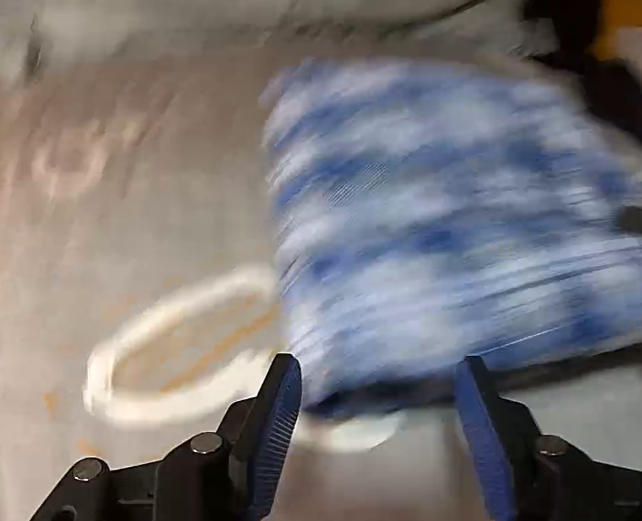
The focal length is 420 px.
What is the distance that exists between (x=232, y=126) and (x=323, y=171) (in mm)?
236

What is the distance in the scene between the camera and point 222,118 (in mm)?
391

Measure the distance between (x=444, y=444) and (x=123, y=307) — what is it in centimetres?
17.3

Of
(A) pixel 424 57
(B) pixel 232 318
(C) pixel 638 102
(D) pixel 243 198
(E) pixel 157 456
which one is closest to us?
(E) pixel 157 456

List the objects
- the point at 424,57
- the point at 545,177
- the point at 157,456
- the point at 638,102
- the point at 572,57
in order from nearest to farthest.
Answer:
1. the point at 157,456
2. the point at 545,177
3. the point at 638,102
4. the point at 424,57
5. the point at 572,57

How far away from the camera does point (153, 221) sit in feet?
0.868

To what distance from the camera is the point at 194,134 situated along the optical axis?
0.367 m

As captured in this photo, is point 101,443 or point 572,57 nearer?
point 101,443

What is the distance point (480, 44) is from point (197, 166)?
1.841 ft

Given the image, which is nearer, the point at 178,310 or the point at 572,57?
the point at 178,310

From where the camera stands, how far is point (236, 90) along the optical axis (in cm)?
44.3

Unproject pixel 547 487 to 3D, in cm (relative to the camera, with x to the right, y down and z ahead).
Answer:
(4.0, 4.3, 6.0)

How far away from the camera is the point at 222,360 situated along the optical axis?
0.603ft

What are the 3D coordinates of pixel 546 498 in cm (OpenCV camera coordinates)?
(3.9, 4.4, 5.8)

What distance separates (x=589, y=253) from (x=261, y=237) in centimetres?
18.0

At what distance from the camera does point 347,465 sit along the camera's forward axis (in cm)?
14.6

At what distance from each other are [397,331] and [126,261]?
17.7 centimetres

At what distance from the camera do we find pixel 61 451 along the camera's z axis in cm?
14.3

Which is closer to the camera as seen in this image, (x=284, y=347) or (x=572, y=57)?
(x=284, y=347)

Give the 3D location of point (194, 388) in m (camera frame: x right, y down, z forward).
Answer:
(-0.057, 0.056, 0.173)

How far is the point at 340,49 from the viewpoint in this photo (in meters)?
0.564

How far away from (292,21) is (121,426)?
24.46 inches

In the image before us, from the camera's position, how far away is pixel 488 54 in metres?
0.607
